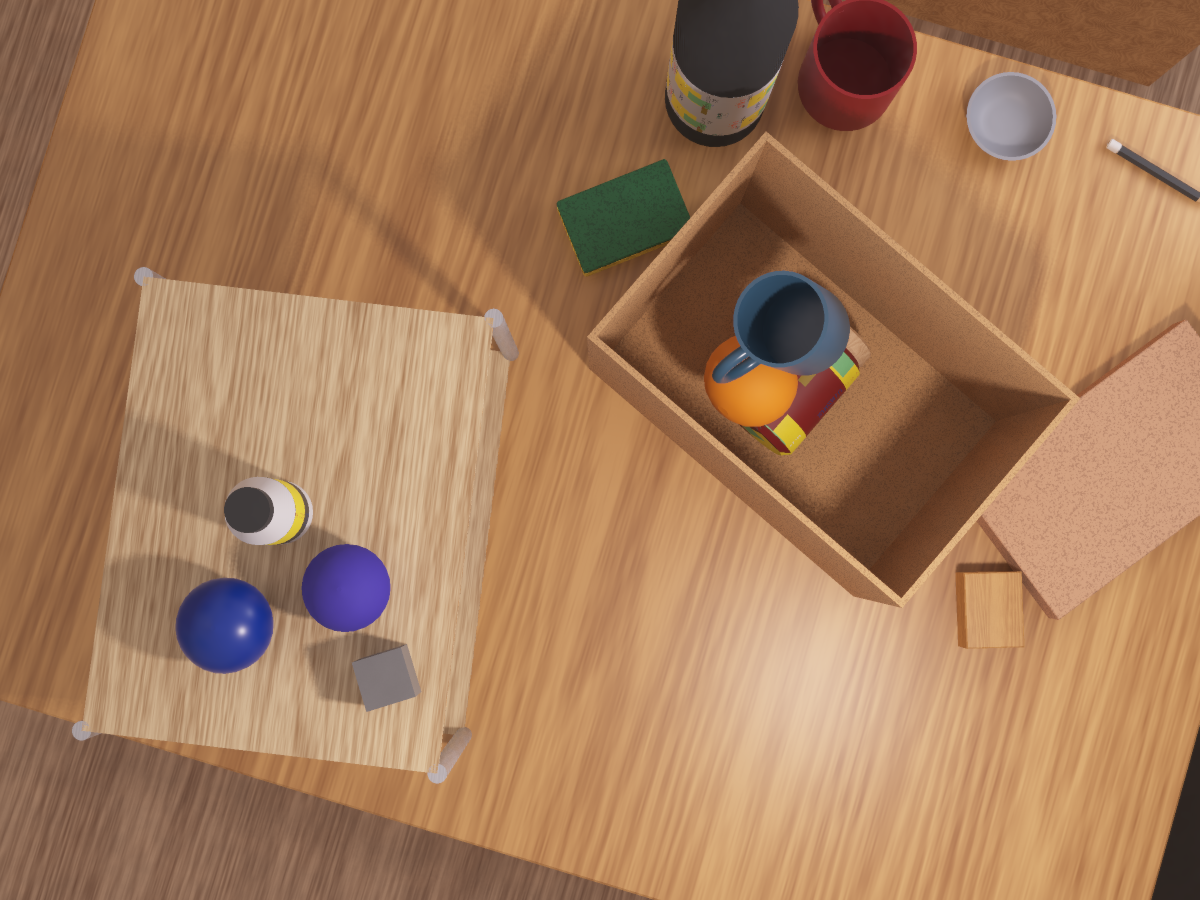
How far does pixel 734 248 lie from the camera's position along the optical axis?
136.9 centimetres

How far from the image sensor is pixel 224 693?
1.132 metres

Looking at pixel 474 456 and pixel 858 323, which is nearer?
pixel 474 456

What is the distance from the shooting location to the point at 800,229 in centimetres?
129.8

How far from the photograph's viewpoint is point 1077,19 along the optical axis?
6.675ft

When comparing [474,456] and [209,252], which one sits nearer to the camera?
[474,456]

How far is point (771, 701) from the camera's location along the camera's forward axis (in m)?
1.351

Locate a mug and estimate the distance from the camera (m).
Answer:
[785,327], 1.216 m

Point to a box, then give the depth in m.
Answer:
(1107,477), 1.328 m

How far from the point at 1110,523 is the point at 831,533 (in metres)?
0.232

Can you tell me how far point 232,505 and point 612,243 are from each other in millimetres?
457

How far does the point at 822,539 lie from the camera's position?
113.9cm

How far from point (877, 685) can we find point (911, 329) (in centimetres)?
30.5

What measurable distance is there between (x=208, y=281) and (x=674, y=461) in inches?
17.06

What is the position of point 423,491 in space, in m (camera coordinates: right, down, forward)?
(-0.127, 0.030, 1.140)

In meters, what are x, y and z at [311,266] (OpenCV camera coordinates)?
(-0.251, -0.159, 1.371)

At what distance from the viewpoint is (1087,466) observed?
4.359 ft

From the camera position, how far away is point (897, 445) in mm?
1360
